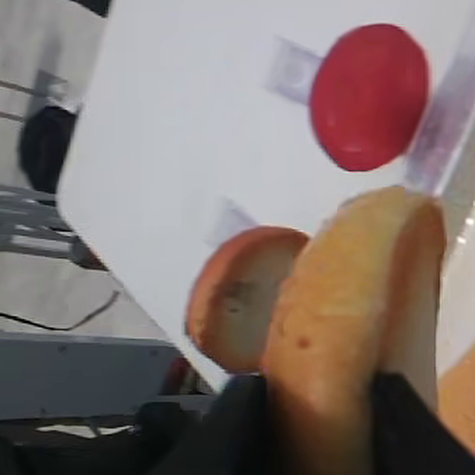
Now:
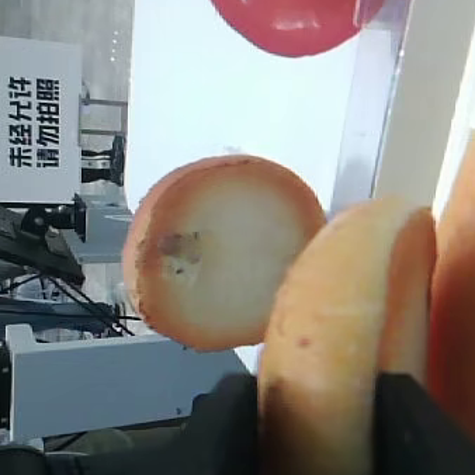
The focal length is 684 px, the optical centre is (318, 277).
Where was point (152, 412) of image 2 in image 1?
[14, 409]
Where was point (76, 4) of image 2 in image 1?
out of view
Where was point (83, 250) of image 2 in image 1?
out of view
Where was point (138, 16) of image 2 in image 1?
[116, 47]
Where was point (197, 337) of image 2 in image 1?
[231, 362]
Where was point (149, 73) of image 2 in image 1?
[122, 103]
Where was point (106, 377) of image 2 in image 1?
out of view
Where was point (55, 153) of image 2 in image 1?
out of view
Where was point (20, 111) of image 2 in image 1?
out of view
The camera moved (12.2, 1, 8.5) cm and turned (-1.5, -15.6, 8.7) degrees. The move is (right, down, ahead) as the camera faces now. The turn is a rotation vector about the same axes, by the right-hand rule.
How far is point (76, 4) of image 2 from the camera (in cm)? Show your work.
Match in image 1: out of view, so can't triangulate
Depth ≈ 448.0 cm
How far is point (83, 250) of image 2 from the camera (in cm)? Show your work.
Match in image 1: out of view, so can't triangulate
Depth ≈ 127.6 cm
